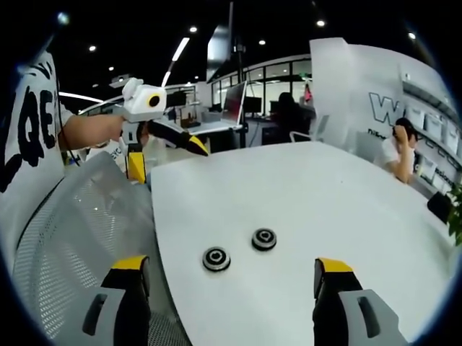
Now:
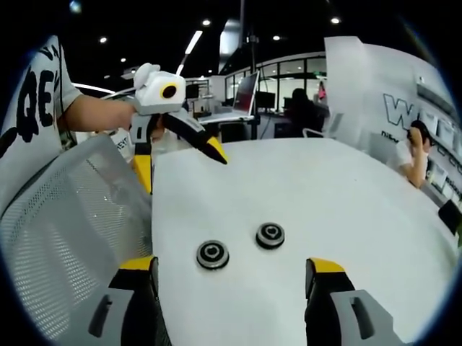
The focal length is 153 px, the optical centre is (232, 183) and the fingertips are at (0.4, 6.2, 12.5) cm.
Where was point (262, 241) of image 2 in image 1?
[257, 245]
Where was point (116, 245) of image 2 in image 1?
[119, 254]
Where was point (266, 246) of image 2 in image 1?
[260, 248]
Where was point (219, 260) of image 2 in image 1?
[222, 263]
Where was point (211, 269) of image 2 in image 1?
[215, 271]
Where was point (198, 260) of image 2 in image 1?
[204, 264]
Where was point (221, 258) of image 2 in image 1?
[224, 261]
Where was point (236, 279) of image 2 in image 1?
[237, 280]
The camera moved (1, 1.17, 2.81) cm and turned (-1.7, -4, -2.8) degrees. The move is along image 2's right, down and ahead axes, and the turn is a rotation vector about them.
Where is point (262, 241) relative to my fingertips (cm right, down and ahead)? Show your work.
In image 1: (257, 245)
Lens distortion: small
Without the rotation = (257, 245) rotated by (1.7, 4, 2.8) degrees = (265, 242)
Disparity in x = 265 − 262 = 3 px, too small to triangulate
Depth ≈ 20.3 cm
Right of the camera ≈ 4.3 cm
Down from the camera ≈ 8.2 cm
Offset = (right, down, depth) − fingertips = (4.3, 8.2, 20.3) − (0.4, 6.2, 12.5) = (3.9, 2.0, 7.8) cm
Between the fingers? no
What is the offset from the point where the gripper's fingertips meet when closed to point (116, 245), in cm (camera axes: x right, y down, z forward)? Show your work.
In image 1: (119, 254)
Lens distortion: too large to triangulate
Depth ≈ 16.9 cm
Right of the camera ≈ -17.6 cm
Down from the camera ≈ 9.4 cm
Offset = (right, down, depth) − fingertips = (-17.6, 9.4, 16.9) − (0.4, 6.2, 12.5) = (-18.0, 3.2, 4.4) cm
Between the fingers? no
